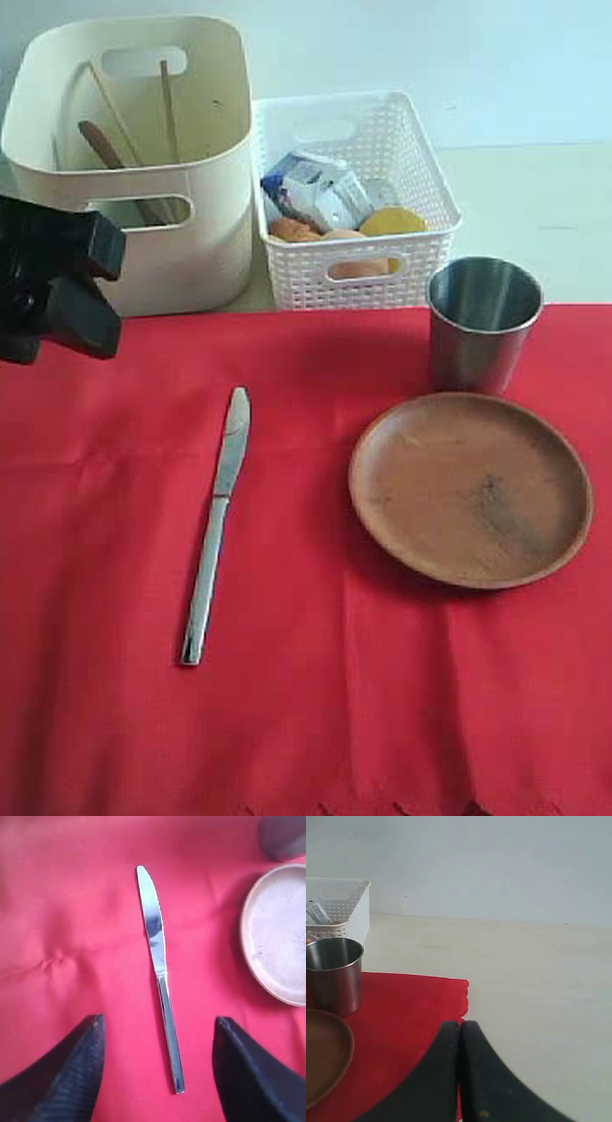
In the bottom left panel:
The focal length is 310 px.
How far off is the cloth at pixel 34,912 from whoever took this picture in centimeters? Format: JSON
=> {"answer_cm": 25.9}
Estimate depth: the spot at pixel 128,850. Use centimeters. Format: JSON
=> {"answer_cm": 28.6}
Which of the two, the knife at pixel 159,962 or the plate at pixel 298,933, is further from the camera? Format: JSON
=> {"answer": "plate"}
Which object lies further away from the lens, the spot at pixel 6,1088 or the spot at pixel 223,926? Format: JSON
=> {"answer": "spot at pixel 223,926"}
